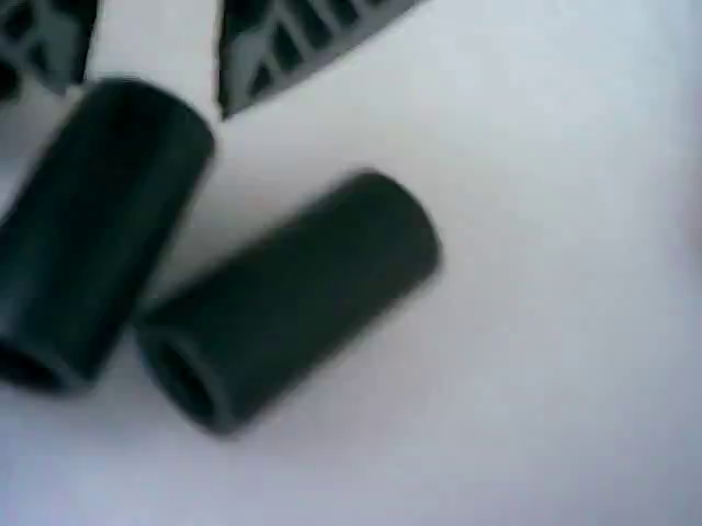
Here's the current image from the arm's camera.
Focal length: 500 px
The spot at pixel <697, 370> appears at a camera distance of 16.1 centimetres.
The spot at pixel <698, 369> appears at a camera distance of 16.1 centimetres.
